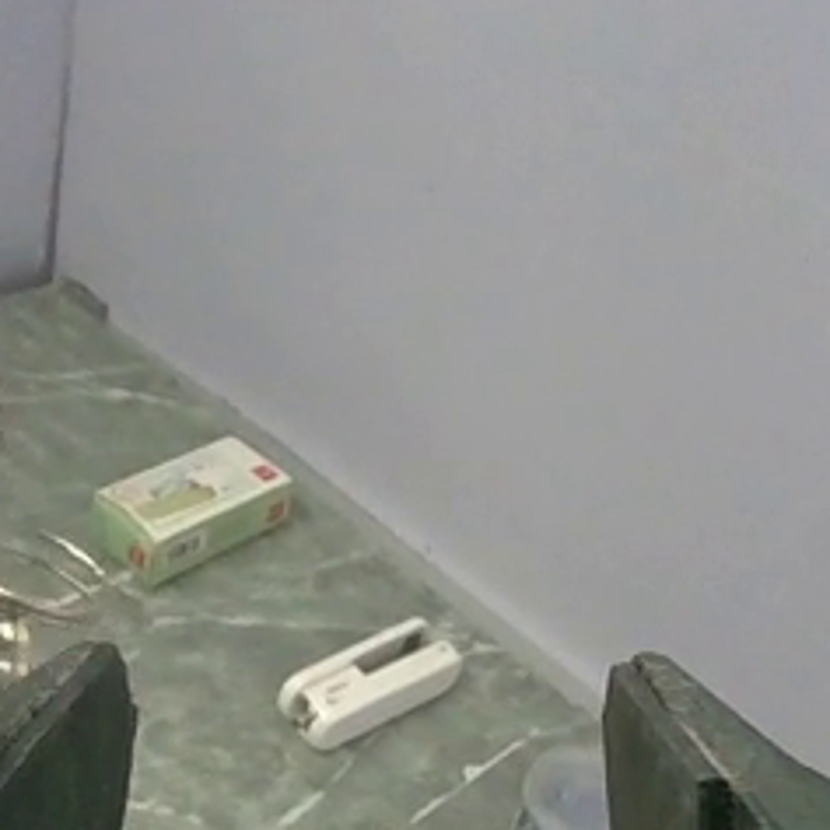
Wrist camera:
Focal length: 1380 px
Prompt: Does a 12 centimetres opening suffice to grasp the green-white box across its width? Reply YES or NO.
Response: YES

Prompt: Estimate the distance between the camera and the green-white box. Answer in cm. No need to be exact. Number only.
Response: 80

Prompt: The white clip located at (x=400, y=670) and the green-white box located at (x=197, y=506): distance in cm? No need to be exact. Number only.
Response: 16

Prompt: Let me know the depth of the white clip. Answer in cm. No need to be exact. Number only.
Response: 75

